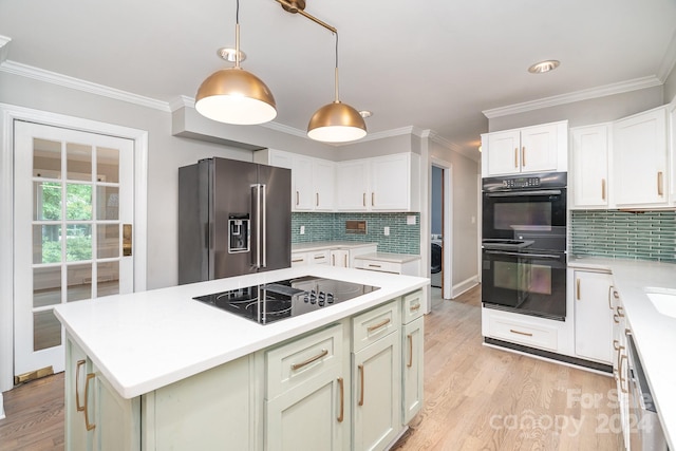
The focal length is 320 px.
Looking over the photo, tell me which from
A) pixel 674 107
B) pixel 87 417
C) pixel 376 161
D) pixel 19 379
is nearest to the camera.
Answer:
pixel 87 417

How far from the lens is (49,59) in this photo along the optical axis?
229cm

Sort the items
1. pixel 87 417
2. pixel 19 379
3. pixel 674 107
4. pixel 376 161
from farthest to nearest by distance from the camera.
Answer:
pixel 376 161 > pixel 19 379 > pixel 674 107 > pixel 87 417

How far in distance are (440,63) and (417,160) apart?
71.9 inches

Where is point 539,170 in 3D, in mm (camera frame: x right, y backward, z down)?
(1712, -2764, -467)

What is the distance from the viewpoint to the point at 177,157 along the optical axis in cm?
322

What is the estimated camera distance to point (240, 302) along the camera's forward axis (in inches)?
56.1

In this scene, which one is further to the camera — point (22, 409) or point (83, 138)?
point (83, 138)

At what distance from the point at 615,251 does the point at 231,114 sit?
331cm

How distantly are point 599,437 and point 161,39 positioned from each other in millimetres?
3543

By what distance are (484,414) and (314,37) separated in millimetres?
2615

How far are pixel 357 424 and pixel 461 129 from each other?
142 inches

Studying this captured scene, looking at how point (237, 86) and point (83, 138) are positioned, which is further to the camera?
point (83, 138)

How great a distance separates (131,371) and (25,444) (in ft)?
6.01

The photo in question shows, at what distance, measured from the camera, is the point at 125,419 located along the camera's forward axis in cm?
86

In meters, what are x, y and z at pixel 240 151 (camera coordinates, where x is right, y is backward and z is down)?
(-1.14, -3.79, -0.86)

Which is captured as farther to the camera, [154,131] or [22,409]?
[154,131]

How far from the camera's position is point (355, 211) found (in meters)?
4.43

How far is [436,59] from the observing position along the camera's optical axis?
2291 mm

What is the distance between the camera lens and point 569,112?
2951 millimetres

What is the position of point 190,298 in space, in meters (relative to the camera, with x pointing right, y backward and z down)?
(-0.68, -1.50, 0.34)

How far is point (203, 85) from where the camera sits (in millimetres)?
1294

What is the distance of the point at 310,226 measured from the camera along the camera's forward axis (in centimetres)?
460
